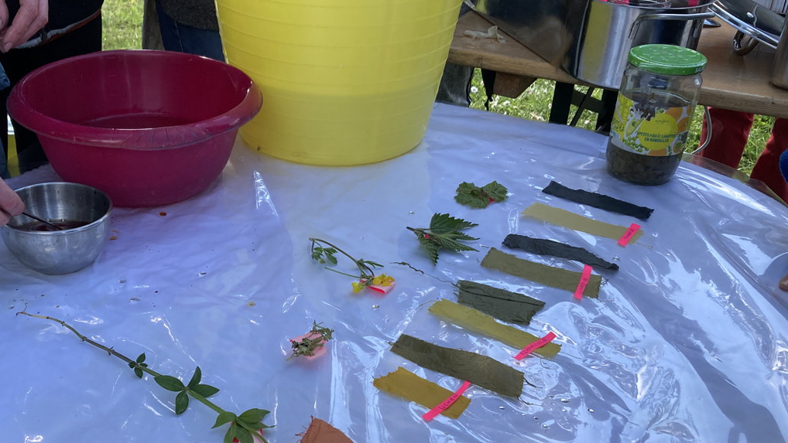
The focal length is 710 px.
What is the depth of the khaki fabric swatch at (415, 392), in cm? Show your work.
Opposite edges: (374, 378), (461, 413)
Physical span ≈ 10.0 cm
Span in pixels = √((461 − 374)² + (413 − 378)²) = 94 px
Depth = focal length × physical span / span in pixels = 710 × 10.0 / 94 = 75.5 cm
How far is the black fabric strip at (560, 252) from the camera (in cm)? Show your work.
Opposite edges: (503, 240), (617, 265)
Physical span ≈ 16.5 cm
Span in pixels = √((617 − 503)² + (265 − 240)²) = 117 px
Depth = focal length × physical span / span in pixels = 710 × 16.5 / 117 = 100.1 cm
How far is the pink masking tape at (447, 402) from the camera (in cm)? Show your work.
Opposite edges: (424, 420), (470, 383)
Physical span ≈ 6.2 cm
Span in pixels = √((470 − 424)² + (420 − 383)²) = 59 px
Depth = focal length × physical span / span in pixels = 710 × 6.2 / 59 = 74.6 cm
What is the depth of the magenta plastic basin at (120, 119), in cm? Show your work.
Opposite edges: (8, 105), (261, 105)
Physical span ≈ 38.4 cm
Span in pixels = 261 − 8 = 253 px
Depth = focal length × physical span / span in pixels = 710 × 38.4 / 253 = 107.8 cm
